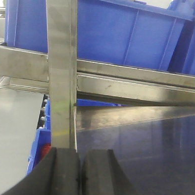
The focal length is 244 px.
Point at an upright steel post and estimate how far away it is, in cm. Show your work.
Pixel: (62, 74)
Endpoints: (48, 74), (76, 74)
Span in the image = 76 − 48 = 28 px
Actual span ≈ 6.4 cm
Distance from the camera = focal length × actual span / span in the image = 244 × 6.4 / 28 = 55.8 cm
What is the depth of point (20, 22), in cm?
58.9
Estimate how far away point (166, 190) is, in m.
0.317
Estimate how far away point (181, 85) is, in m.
0.631
